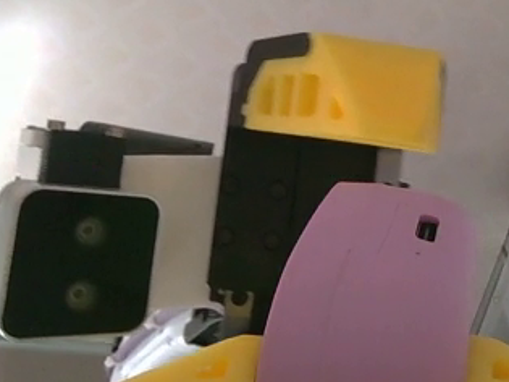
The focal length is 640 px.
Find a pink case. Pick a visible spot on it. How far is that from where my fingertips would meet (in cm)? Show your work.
Where the fingertips would meet: at (353, 370), depth ≈ 9.3 cm
Pink case: at (362, 361), depth ≈ 7.4 cm
Forward = object depth - fingertip depth = 7.4 - 9.3 = -1.9 cm
Right of the fingertips ≈ 0.1 cm
Down from the fingertips ≈ -0.8 cm
Distance = √(forward² + right² + down²) = √((-1.9)² + 0.1² + (-0.8)²) = 2.1 cm
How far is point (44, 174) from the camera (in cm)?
18.5
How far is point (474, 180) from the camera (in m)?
0.823
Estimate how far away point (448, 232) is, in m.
0.087
